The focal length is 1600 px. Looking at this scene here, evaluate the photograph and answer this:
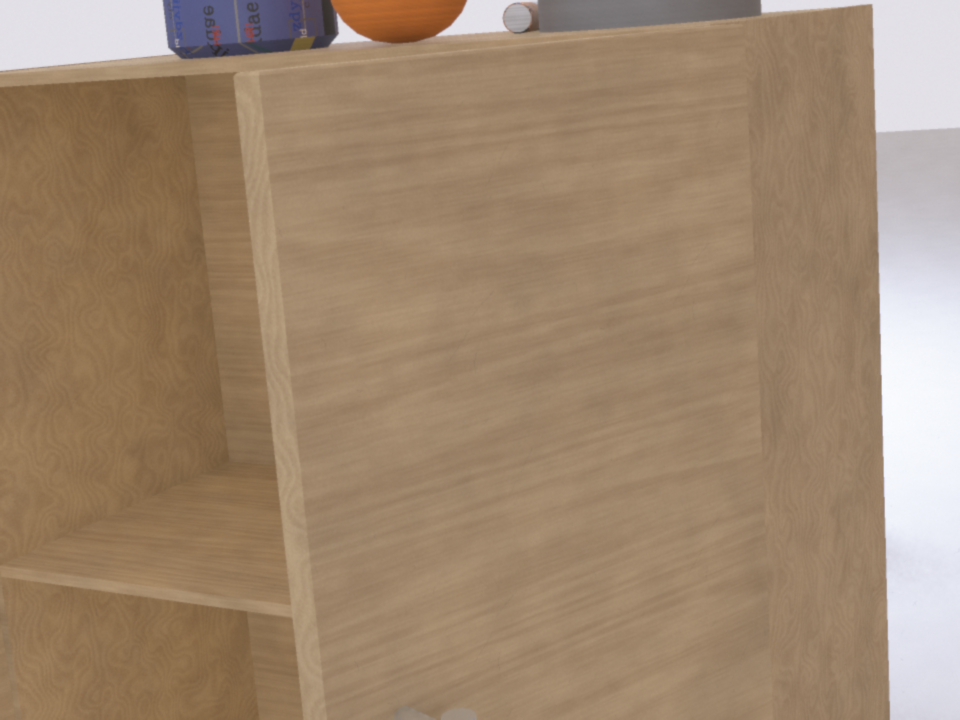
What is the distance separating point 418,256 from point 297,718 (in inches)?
24.34

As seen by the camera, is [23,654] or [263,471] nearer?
[23,654]

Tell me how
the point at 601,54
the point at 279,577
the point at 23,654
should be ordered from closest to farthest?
the point at 601,54 < the point at 279,577 < the point at 23,654

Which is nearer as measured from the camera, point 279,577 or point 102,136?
point 279,577

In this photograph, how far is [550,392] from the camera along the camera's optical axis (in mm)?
546

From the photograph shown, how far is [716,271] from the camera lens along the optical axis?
59.3cm

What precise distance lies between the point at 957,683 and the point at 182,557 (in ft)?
2.19

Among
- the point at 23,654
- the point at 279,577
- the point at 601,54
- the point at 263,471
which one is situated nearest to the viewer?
the point at 601,54

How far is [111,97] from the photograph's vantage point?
920 millimetres

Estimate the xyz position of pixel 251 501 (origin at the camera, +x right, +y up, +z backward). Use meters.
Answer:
(-0.134, -0.083, -0.938)

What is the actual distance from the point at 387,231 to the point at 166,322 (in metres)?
0.50

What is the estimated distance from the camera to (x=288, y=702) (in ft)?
3.45

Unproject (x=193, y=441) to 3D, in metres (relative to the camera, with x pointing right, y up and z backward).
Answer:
(-0.179, -0.051, -0.996)

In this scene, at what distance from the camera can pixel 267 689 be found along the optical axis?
1057mm

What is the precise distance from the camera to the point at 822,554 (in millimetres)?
730

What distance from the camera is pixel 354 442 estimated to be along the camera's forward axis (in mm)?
495

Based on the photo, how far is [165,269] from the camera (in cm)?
96.7

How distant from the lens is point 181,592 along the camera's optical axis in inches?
31.40

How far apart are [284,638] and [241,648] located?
0.101ft

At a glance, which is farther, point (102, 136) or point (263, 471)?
point (263, 471)

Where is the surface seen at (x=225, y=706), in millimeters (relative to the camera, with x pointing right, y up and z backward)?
(-165, -225, -1034)

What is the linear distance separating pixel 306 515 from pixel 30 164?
45.2cm

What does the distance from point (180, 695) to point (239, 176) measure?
32.4 centimetres
